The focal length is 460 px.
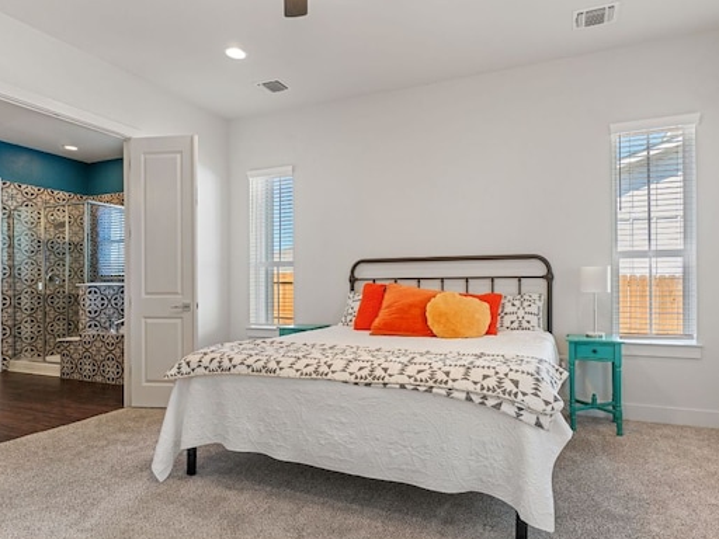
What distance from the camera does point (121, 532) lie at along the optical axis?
2.06 meters

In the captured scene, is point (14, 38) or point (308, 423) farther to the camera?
point (14, 38)

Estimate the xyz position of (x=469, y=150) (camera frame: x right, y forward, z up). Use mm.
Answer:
(989, 4092, 1059)

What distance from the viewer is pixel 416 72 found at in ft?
13.3

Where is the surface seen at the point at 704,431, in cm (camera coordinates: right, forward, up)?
(247, 314, -116)

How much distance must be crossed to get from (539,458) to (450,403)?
0.41m

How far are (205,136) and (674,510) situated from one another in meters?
5.02

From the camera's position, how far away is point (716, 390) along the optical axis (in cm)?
323

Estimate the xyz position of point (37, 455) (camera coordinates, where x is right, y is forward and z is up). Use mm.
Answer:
(-2025, 3067, -1176)

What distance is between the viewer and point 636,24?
10.6 feet

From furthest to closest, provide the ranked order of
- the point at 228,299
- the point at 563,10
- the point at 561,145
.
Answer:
the point at 228,299 > the point at 561,145 > the point at 563,10

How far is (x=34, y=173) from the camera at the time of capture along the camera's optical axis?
248 inches

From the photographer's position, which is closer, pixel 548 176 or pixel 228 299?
pixel 548 176

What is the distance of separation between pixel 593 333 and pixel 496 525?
2.04 m

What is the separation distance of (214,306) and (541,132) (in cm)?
367

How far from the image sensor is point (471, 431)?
1925 millimetres

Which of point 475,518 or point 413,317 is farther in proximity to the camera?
point 413,317

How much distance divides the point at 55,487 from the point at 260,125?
3828 mm

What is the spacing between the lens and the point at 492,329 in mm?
3368

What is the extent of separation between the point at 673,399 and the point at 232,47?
4.35 metres

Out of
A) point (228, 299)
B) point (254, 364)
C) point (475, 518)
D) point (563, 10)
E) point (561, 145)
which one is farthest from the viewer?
point (228, 299)

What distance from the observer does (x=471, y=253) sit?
4.07 m

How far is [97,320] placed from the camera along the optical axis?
5.84 m
